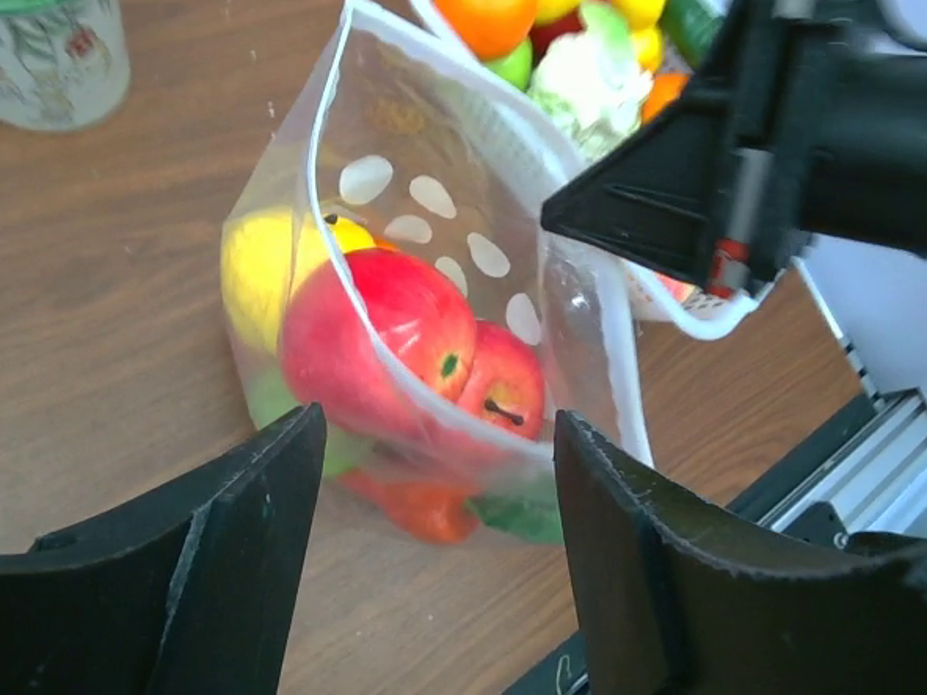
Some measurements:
Q: From the camera's view, would pushing the red pepper at (432, 513) on its left side make it slide toward the yellow fruit at (258, 286)?
A: no
Q: Going to the yellow fruit at (258, 286) and then back again, does the gripper move rightward first, in the camera's view?
A: no
